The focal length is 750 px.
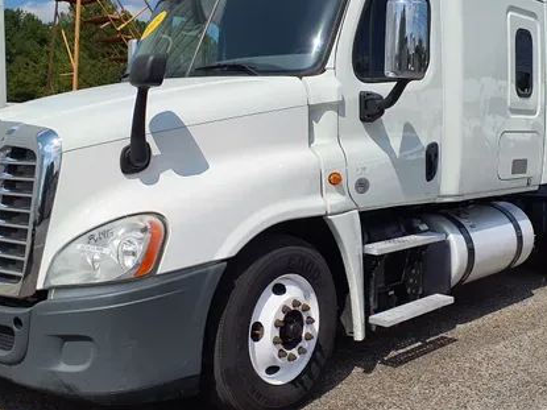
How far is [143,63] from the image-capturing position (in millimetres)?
3545

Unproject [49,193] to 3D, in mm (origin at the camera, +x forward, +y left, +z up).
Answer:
(3597, 1036, 57)

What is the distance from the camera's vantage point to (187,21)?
210 inches

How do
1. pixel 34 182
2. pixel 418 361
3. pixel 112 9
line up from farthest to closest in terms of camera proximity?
pixel 112 9
pixel 418 361
pixel 34 182

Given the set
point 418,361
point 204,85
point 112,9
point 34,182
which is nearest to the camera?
point 34,182

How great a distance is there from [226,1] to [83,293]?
8.02 feet

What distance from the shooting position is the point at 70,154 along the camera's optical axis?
3.64m

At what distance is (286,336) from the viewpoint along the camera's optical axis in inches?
167

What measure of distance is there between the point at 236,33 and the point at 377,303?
203 centimetres

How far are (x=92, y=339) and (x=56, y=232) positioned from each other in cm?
53

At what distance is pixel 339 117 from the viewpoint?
15.1 feet

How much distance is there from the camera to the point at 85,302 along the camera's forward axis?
354 centimetres

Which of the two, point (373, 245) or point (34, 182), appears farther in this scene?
point (373, 245)

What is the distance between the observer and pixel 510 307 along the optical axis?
6738 mm

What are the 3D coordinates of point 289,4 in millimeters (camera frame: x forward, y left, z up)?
(4804, -102, 1283)

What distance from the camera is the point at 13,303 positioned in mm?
3799

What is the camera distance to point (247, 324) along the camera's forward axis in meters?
4.00

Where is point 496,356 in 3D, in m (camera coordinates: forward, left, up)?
(5.25, -1.57, -1.07)

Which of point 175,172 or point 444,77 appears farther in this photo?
point 444,77

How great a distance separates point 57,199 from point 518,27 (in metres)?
4.40

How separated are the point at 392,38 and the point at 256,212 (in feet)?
4.35

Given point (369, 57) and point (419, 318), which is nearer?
point (369, 57)

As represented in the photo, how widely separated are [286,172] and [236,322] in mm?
876
